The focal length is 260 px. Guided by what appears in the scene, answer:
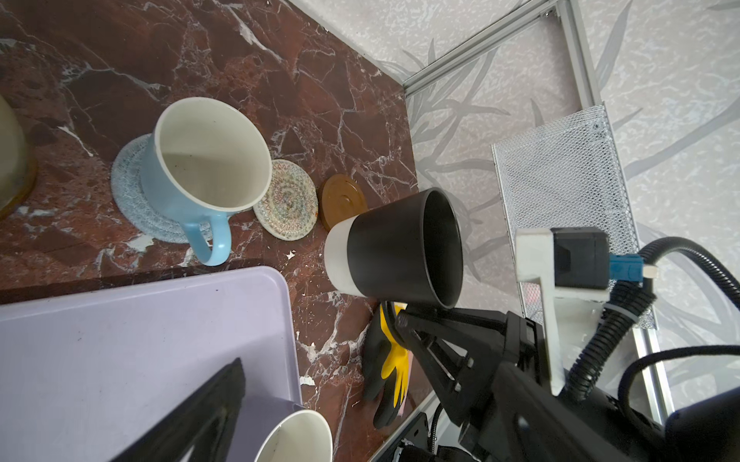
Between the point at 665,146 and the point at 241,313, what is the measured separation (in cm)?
72.5

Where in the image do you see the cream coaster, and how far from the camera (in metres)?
[286, 205], 0.358 metres

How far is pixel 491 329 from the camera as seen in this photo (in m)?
0.185

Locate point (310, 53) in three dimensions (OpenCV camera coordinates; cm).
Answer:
(-10.2, -28.7, 45.2)

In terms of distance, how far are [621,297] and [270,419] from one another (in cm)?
27.7

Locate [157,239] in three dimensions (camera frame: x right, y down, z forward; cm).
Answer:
(-20.2, 0.8, 24.7)

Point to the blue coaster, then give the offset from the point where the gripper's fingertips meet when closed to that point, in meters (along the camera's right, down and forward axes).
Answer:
[132, 191], offset (-0.214, -0.084, 0.142)

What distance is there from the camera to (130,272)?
0.758 feet

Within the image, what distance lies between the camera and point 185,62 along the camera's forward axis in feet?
0.964

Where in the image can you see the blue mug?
(204, 160)

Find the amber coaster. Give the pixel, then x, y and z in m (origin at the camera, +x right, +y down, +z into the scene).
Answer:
(343, 196), at (-0.044, -0.054, 0.445)

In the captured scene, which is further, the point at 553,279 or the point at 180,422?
the point at 553,279

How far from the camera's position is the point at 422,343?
21.2cm

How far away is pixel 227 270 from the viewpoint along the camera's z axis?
0.919 feet

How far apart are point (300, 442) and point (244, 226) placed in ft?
0.762

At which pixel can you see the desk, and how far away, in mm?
(240, 60), 346 mm

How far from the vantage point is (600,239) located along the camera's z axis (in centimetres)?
14.4

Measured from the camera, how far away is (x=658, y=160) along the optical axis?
464mm

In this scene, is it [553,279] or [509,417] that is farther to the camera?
[553,279]

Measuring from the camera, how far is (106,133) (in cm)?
23.4

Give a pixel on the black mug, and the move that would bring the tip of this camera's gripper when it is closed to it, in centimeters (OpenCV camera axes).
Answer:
(395,248), offset (1.9, -3.9, 9.1)

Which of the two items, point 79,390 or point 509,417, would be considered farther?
point 79,390

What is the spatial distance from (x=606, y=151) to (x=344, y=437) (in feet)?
2.106
